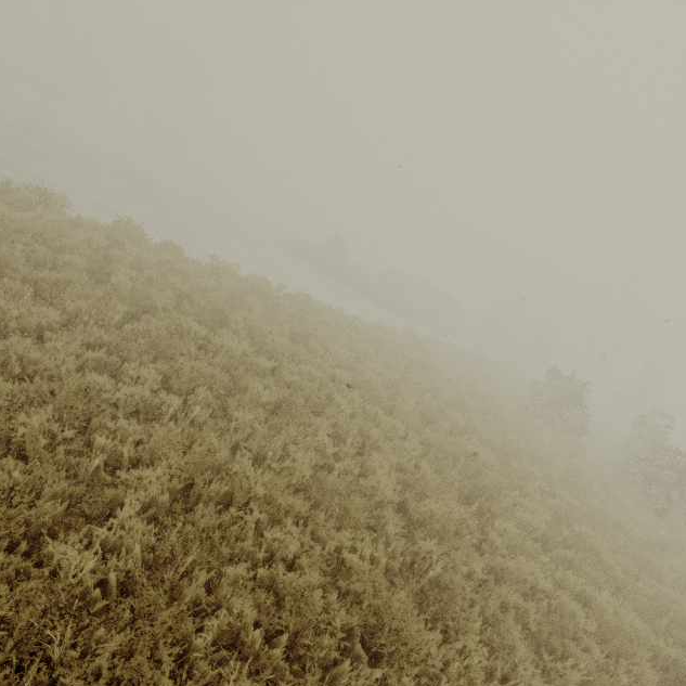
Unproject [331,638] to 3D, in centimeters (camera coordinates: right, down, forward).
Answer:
(-11, 277, 324)

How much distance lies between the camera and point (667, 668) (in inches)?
213

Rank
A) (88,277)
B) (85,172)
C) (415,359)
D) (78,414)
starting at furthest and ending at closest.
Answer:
(85,172) > (415,359) > (88,277) > (78,414)

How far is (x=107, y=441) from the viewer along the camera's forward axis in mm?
4105

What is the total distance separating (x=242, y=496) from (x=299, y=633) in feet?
5.42

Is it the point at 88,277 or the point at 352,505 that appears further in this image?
the point at 88,277

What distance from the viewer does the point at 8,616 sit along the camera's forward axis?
2.33 metres

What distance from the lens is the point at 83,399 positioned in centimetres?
425

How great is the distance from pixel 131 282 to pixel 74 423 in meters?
4.92

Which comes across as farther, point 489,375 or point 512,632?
point 489,375

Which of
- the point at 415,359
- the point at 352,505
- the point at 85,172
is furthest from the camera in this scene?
the point at 85,172

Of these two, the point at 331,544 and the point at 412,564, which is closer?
the point at 331,544

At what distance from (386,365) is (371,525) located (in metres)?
7.57

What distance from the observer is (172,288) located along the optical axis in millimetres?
8949

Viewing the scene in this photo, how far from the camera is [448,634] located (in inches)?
161

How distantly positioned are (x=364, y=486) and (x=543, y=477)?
713cm

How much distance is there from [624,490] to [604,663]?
1032 cm

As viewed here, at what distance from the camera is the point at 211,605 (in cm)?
327

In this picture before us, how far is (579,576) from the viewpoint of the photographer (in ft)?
20.5

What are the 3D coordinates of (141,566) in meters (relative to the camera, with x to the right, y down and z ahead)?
(-1.96, 2.17, 3.37)
